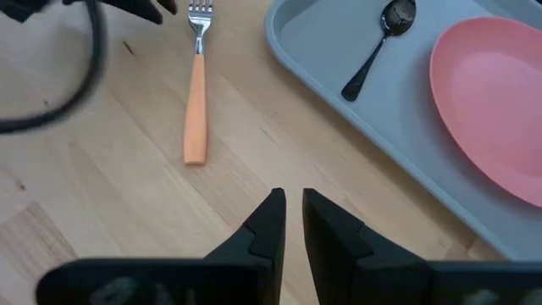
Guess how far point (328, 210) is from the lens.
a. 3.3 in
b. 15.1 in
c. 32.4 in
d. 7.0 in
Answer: a.
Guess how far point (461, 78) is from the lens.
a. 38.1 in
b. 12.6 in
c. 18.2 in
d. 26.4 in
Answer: b.
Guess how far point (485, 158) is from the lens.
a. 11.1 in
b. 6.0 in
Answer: a.
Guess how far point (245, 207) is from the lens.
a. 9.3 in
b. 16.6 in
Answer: a.
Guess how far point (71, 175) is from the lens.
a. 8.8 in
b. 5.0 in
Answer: a.
